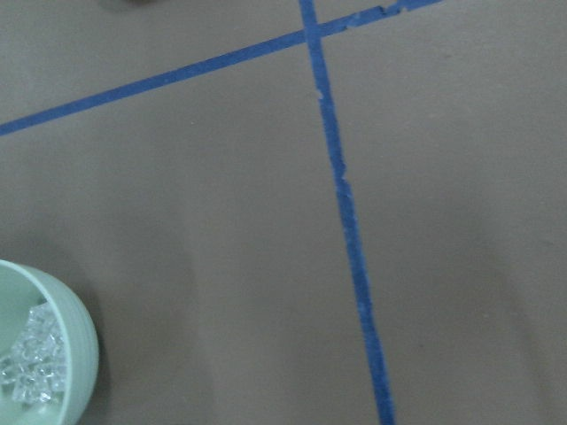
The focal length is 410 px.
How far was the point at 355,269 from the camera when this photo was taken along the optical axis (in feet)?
0.860

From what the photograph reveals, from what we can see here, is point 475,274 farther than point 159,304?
No

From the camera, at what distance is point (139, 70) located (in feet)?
1.049

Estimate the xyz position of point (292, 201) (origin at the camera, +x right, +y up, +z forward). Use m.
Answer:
(0.006, 0.007, 0.277)

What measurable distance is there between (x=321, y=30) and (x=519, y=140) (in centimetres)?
14.7

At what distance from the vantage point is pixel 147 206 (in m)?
0.306

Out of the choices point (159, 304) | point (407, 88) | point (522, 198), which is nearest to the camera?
point (522, 198)

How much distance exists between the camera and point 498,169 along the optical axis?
24.6 centimetres

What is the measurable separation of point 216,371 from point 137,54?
24.6cm

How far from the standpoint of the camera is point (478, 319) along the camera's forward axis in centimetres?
24.1

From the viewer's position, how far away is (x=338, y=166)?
10.69 inches

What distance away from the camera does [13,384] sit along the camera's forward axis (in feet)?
1.011

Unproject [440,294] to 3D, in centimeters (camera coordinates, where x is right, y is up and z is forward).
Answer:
(9.4, -5.0, 24.8)

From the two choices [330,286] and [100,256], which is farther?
[100,256]

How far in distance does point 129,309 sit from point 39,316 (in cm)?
7.0

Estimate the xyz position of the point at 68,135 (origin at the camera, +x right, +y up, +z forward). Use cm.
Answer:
(-17.5, 6.1, 33.2)

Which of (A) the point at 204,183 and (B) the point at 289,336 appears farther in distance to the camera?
(A) the point at 204,183

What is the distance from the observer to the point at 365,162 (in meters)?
0.267

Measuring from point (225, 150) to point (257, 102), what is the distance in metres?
0.041

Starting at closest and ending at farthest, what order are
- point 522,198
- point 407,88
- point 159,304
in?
point 522,198, point 407,88, point 159,304

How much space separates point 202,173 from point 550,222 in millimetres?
224

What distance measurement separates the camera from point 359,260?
26.2 cm

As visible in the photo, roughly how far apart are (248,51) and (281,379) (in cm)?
22.9
